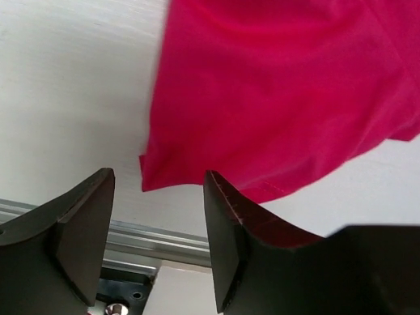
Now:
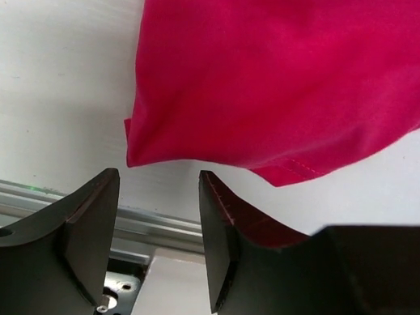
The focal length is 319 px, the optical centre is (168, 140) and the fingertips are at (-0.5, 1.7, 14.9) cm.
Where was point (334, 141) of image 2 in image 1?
[294, 168]
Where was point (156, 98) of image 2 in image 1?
[164, 140]
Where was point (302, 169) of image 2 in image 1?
[274, 190]
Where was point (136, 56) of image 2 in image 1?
[149, 109]
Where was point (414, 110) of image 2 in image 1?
[348, 144]
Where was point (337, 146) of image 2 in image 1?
[296, 171]
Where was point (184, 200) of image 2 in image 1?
[188, 218]
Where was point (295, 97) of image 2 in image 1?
[265, 138]
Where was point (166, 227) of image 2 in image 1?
[172, 244]
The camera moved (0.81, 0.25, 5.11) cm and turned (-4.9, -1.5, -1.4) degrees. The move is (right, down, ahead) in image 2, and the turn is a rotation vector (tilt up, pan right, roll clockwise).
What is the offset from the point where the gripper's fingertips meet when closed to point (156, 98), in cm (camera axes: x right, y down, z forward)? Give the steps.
Match in image 1: (164, 140)
Lens distortion: small
Without the rotation = (164, 140) rotated by (4.9, 1.5, 1.4) degrees = (173, 113)
Parallax in x = 173 - 156 = 17 px
Pixels from centre = 173 - 168 = 5 px
Depth = (focal length · move right - pixels from centre · move ahead) / parallax = (319 · 0.81 - 5 · 5.11) / 17 = (258.39 - 25.55) / 17 = 232.84 / 17 = 13.7 cm
Right of the camera = (x - centre x) · depth / focal length = (156 - 168) · 13.7 / 319 = -0.5 cm
Down from the camera = (y - centre y) · depth / focal length = (98 - 140) · 13.7 / 319 = -1.8 cm
Offset = (right, down, depth) - fingertips = (-0.5, -1.8, 13.7) - (-0.5, 1.7, 14.9) = (0.0, -3.5, -1.2) cm
Is that point where the fingertips would close? no
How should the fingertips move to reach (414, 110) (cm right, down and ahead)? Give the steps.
Match in image 1: (348, 144)
Lens distortion: small
Without the rotation = (348, 144) rotated by (4.9, 1.5, 1.4) degrees = (360, 121)
Parallax in x = 360 - 414 = -54 px
Pixels from centre = 360 - 168 = 192 px
Depth = (focal length · move right - pixels from centre · move ahead) / parallax = (319 · 0.81 - 192 · 5.11) / (-54) = (258.39 - 981.12) / (-54) = -722.73 / (-54) = 13.4 cm
Right of the camera ≈ 10.5 cm
Down from the camera ≈ -1.3 cm
Offset = (right, down, depth) - fingertips = (10.5, -1.3, 13.4) - (-0.5, 1.7, 14.9) = (11.0, -3.0, -1.5) cm
Is that point where the fingertips would close? no
